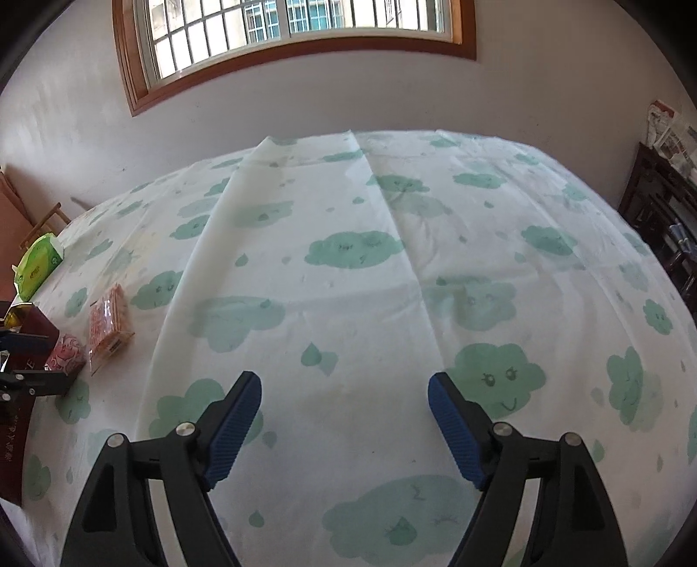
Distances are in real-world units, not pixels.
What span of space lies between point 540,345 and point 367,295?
0.378 ft

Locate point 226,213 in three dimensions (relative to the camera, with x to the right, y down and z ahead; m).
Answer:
(-0.115, -0.087, 0.237)

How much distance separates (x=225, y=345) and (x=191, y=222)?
0.188m

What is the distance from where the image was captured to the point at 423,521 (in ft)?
0.267

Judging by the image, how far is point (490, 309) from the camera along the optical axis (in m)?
0.149

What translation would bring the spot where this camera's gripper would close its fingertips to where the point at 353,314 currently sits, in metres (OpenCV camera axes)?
(0.005, -0.029, 0.028)

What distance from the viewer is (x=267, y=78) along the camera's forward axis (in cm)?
75.3

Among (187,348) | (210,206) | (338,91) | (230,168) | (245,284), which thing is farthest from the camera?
(338,91)

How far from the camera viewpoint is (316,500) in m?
0.093

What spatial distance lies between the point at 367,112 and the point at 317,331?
1086mm

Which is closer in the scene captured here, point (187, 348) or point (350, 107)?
point (187, 348)

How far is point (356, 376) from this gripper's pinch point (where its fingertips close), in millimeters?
7

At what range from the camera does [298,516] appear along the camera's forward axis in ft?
0.289

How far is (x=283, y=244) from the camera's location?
209 millimetres

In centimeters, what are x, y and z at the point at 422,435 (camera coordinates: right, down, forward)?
(3.7, 6.1, 10.8)

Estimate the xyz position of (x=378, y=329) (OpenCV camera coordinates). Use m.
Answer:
(0.020, 0.015, 0.149)

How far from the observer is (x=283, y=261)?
0.194m

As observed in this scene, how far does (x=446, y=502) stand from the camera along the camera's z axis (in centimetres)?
8.6

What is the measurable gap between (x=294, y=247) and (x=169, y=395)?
5.50 inches

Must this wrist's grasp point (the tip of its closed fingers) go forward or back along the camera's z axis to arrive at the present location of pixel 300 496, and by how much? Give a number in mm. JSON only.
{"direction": "back", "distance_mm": 35}

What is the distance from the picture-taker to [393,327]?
0.488ft

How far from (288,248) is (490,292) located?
0.498 ft

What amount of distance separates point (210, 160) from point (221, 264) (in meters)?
0.369

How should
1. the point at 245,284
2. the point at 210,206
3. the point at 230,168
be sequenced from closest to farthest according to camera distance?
the point at 245,284 → the point at 210,206 → the point at 230,168

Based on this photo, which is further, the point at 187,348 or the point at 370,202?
the point at 370,202

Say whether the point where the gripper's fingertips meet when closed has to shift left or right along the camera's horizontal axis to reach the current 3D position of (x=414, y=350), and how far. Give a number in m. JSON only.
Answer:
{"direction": "right", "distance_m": 0.037}

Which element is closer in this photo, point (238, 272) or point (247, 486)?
point (247, 486)
